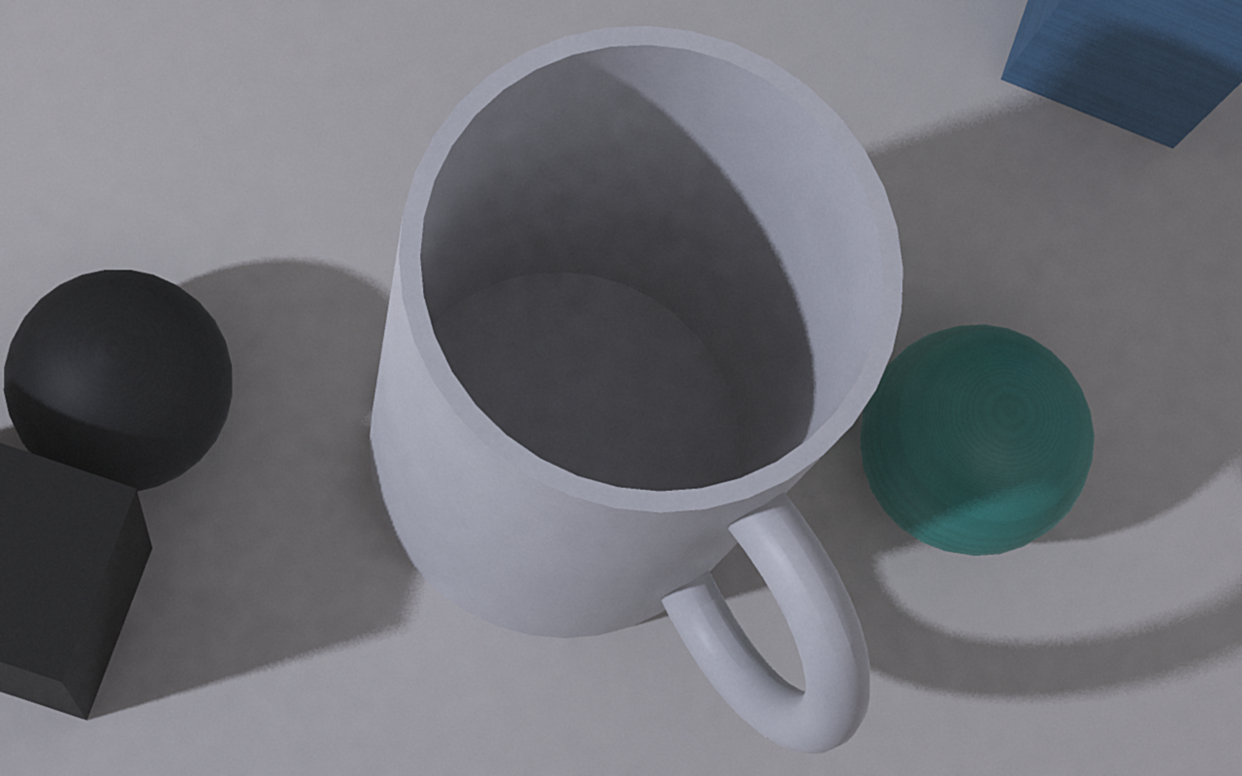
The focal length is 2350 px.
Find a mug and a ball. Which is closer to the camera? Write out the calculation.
Mug: pixel (639, 349), depth: about 45.0 cm
Ball: pixel (119, 377), depth: about 39.9 cm
Comparison: 39.9 < 45.0
Answer: ball
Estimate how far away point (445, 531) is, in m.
0.391
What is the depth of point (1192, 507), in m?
0.462
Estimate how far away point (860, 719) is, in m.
0.362
